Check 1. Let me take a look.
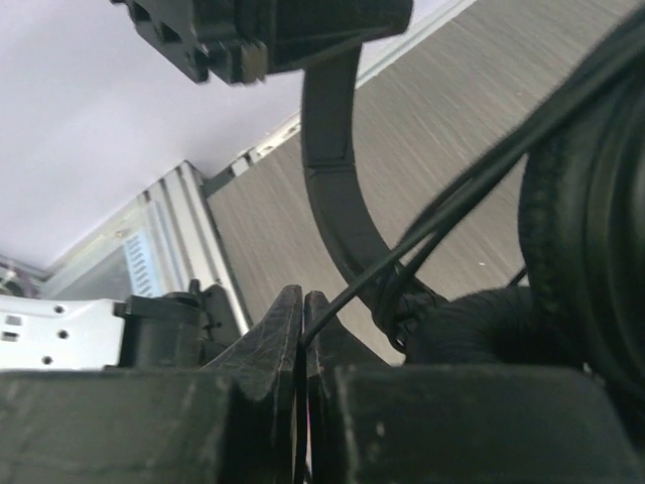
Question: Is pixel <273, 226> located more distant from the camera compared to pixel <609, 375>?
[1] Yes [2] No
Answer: [1]

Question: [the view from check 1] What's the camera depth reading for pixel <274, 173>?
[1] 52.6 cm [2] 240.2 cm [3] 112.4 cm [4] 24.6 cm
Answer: [1]

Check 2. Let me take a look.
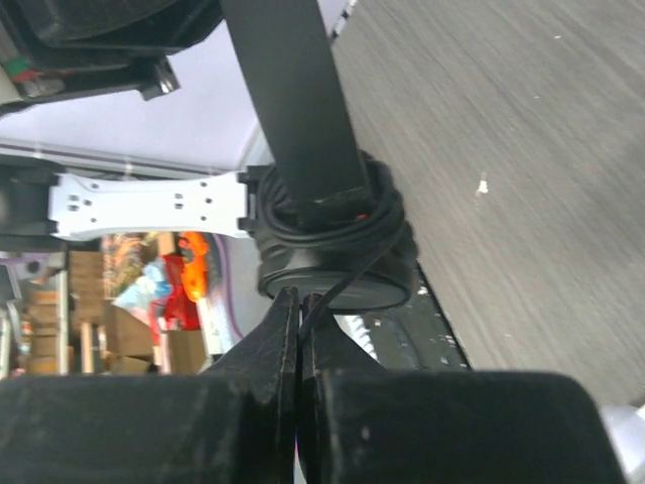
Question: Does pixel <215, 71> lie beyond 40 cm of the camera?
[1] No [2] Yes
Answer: [2]

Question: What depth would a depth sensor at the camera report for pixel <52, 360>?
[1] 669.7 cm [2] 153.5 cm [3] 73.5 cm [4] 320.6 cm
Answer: [4]

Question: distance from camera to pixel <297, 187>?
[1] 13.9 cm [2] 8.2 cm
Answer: [1]

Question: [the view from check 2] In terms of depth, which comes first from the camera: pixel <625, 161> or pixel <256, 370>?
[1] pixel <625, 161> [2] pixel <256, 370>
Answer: [2]

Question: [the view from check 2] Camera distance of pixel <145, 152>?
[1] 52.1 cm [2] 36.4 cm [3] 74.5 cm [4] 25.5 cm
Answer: [3]

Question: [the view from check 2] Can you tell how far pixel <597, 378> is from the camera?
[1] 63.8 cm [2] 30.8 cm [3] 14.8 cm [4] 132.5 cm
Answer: [2]

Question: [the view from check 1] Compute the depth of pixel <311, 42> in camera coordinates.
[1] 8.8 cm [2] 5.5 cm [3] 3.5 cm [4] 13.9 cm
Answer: [4]

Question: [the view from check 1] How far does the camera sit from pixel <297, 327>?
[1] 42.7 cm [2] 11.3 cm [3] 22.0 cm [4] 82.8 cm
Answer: [2]

